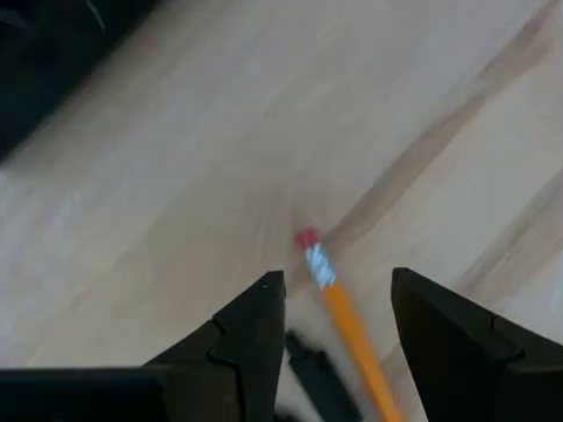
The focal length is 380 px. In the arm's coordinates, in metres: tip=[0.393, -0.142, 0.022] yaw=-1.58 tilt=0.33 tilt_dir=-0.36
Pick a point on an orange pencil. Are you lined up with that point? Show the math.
Orange pencil: pixel (332, 311)
Spot straight below the gripper: (321, 265)
Offset right in the image ≈ 0.004 m
Offset up in the image ≈ -0.016 m
Image right, in the arm's axes = (cos(yaw), sin(yaw)) = (cos(-1.58), sin(-1.58)) = (-0.009, -1.000)
Image up, in the arm's axes = (-sin(yaw), cos(yaw)) = (1.000, -0.009)
Move = offset right · image right + offset up · image up = 0.004 · (-0.009, -1.000) + (-0.016) · (1.000, -0.009) = (-0.016, -0.004) m
New position = tip + move = (0.393, -0.142) + (-0.016, -0.004) = (0.377, -0.146) m
Distance to move = √((-0.016)² + (-0.004)²) = 0.016 m
Lined up (within 0.02 m)? 0.016 < 0.02, so yes
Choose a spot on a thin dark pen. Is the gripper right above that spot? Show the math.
Thin dark pen: pixel (316, 363)
Spot straight below the gripper: (321, 265)
Offset right in the image ≈ -0.002 m
Offset up in the image ≈ -0.035 m
Image right, in the arm's axes = (cos(yaw), sin(yaw)) = (cos(-1.58), sin(-1.58)) = (-0.009, -1.000)
Image up, in the arm's axes = (-sin(yaw), cos(yaw)) = (1.000, -0.009)
Move = offset right · image right + offset up · image up = -0.002 · (-0.009, -1.000) + (-0.035) · (1.000, -0.009) = (-0.035, 0.002) m
New position = tip + move = (0.393, -0.142) + (-0.035, 0.002) = (0.358, -0.140) m
Distance to move = √((-0.035)² + 0.002²) = 0.035 m
Lined up (within 0.02 m)? 0.035 ≥ 0.02, so no
